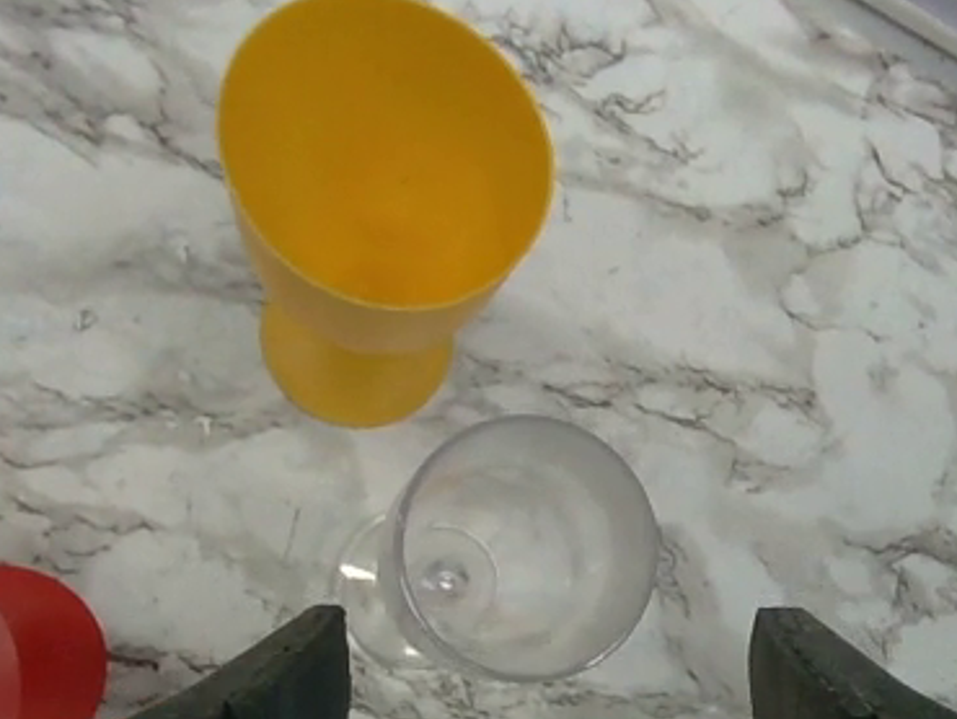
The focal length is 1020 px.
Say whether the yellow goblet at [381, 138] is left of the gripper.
Yes
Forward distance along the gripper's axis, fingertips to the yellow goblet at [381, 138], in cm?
18.4 centimeters more.
